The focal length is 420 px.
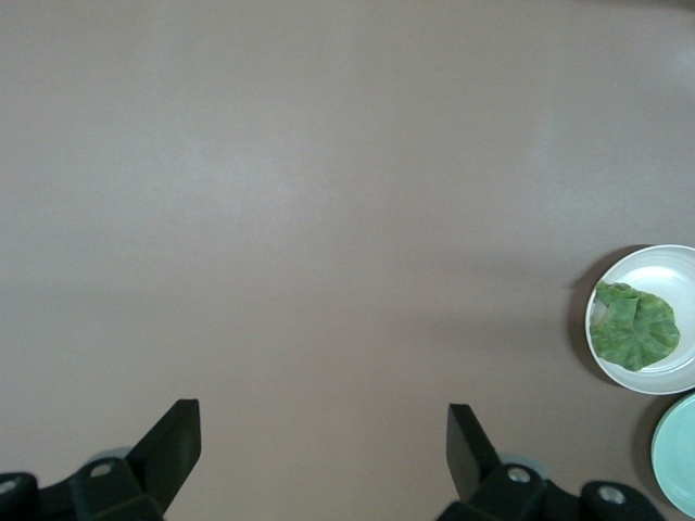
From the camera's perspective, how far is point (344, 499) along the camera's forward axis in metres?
0.614

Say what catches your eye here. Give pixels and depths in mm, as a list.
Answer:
- lettuce (635, 325): 548 mm

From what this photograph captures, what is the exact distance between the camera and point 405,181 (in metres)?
0.560

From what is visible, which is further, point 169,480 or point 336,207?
point 336,207

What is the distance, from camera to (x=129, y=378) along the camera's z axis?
0.609 m

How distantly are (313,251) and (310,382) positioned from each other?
0.614 ft

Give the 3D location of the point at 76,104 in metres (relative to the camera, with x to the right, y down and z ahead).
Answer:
(-0.374, -0.219, 0.568)

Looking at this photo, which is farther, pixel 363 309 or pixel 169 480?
pixel 363 309

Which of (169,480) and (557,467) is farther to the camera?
(557,467)

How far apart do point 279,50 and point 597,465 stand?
2.362ft

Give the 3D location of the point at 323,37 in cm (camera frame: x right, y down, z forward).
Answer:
(-3.6, -29.7, 54.5)

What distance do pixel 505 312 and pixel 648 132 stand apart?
0.967ft

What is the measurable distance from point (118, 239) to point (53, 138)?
163 mm

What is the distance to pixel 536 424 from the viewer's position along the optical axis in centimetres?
58.9

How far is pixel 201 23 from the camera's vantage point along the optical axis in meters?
0.549

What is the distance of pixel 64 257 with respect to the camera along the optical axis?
59.3cm

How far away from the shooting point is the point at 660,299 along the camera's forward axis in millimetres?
542

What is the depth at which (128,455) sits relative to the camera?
0.116m
